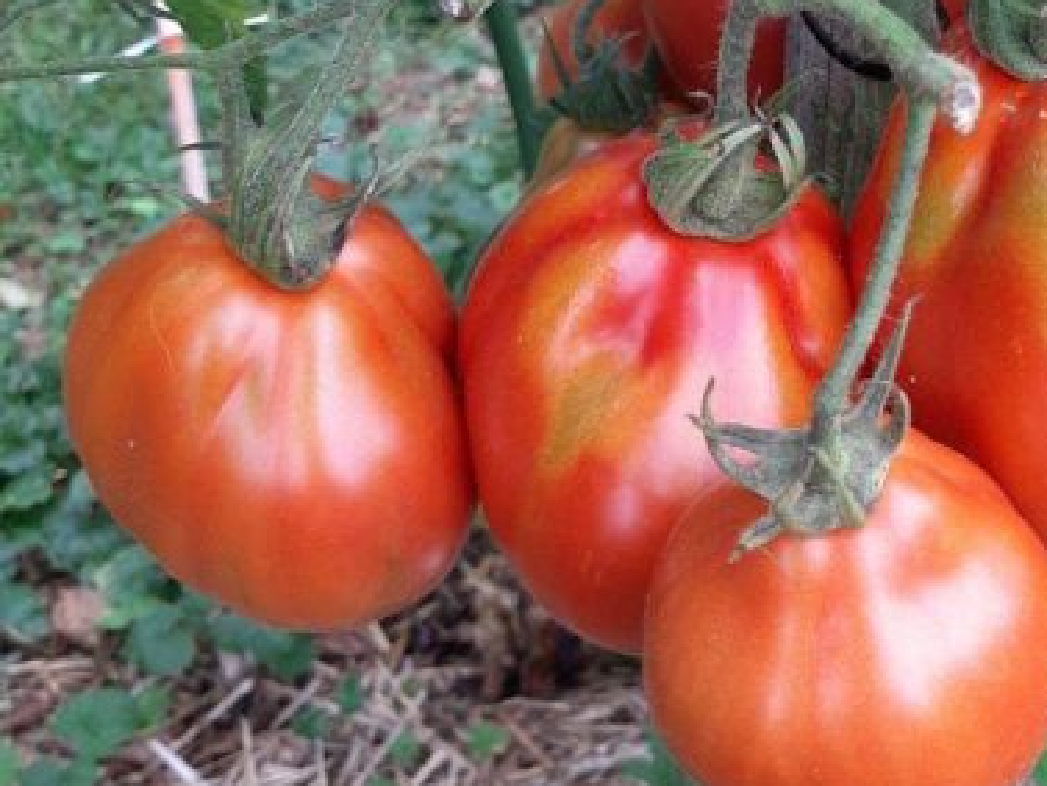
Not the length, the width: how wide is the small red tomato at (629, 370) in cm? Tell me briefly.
Something like 7.4 centimetres.

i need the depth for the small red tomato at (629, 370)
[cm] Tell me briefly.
I'd estimate 40.7 centimetres.

